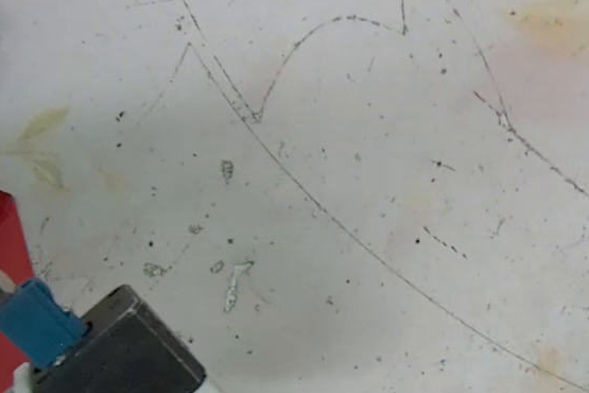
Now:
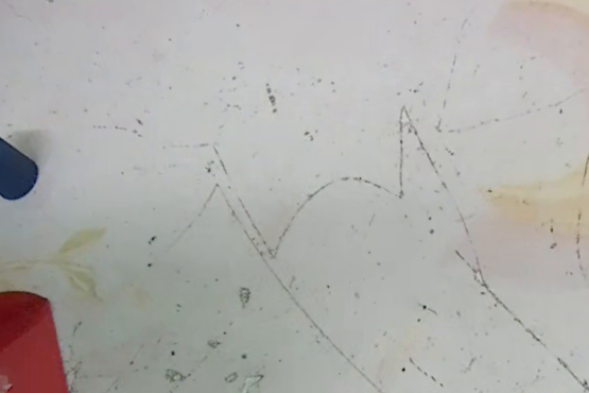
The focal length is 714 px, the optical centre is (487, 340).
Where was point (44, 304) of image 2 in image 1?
[7, 200]
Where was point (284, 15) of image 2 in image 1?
out of view
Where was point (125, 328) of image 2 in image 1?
[97, 220]
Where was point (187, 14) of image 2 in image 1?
out of view
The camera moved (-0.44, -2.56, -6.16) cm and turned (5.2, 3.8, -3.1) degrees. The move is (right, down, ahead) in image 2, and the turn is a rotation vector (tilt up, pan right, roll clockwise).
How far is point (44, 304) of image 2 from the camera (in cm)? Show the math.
Match in image 1: (7, 200)
Lens distortion: small, but non-square pixels can throw off triangulation
Depth by eye ~ 38.3 cm
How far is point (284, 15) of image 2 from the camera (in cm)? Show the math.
Match in image 1: out of view, so can't triangulate
Depth by eye ~ 41.3 cm
